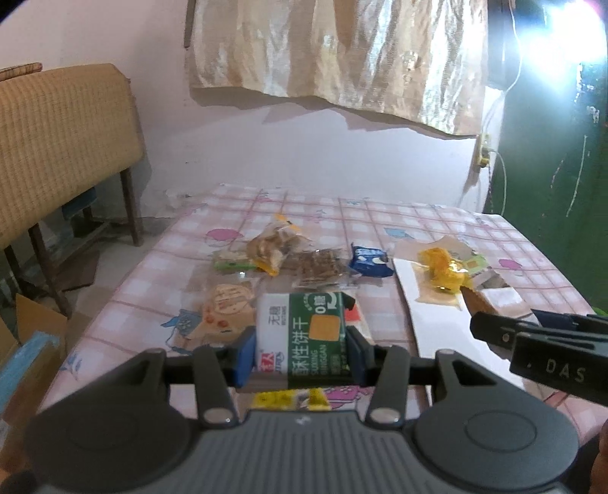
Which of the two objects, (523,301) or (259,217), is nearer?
(523,301)

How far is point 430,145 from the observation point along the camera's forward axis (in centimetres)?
105.6

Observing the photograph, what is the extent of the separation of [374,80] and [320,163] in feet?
1.37

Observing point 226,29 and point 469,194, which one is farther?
point 469,194

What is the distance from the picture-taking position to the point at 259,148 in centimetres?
107.3

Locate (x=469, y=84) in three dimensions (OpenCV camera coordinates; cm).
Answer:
(71.1, -77.3, 86.8)

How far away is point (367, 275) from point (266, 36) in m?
0.97

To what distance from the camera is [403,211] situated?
65.4cm

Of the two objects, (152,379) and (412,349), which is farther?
(412,349)

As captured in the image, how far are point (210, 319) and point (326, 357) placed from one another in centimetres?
17.8

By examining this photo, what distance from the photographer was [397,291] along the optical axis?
389 millimetres

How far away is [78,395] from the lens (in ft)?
0.18

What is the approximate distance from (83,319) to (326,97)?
1210 mm

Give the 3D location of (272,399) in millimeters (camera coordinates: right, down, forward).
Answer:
(-27, 114, 222)

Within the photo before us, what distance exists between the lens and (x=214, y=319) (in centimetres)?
27.3

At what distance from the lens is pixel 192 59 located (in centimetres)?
79.6

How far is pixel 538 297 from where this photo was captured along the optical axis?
0.39 meters

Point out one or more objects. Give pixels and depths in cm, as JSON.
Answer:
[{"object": "green-and-white biscuit packet", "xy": [301, 338], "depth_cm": 13.6}]
